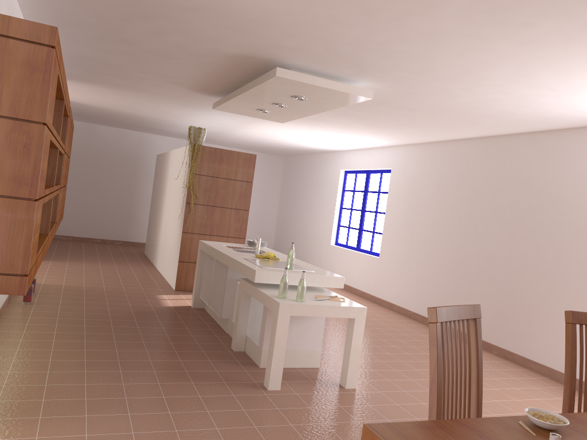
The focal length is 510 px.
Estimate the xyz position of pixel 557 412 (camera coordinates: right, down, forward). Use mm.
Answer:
(2106, 1534, 4055)

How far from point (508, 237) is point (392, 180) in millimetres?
2553

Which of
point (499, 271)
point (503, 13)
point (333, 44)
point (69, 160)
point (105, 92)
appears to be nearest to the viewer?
point (503, 13)

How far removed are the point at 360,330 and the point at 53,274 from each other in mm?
4760

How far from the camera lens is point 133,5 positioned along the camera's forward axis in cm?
327

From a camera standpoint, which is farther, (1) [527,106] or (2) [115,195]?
(2) [115,195]

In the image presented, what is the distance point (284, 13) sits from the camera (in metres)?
3.06

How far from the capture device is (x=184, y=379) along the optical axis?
12.1ft

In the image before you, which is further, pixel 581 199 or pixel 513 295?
pixel 513 295

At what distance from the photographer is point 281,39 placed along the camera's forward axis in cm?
356

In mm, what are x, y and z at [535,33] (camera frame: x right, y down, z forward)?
(1363, -1050, 2861)

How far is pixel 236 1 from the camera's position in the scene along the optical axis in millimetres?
2975

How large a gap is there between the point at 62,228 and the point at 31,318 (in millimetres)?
6398

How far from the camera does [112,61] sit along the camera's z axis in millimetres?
4857

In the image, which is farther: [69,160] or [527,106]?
[69,160]

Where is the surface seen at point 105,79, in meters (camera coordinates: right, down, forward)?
(-2.15, -1.60, 5.82)

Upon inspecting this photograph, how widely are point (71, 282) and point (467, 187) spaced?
5.18 meters

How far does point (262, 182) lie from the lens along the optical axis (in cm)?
1221

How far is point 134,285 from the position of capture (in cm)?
687

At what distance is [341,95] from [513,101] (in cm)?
148

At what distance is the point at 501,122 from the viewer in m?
5.27

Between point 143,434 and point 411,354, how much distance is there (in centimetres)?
318

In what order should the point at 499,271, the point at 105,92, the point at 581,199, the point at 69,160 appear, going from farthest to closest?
the point at 105,92
the point at 69,160
the point at 499,271
the point at 581,199
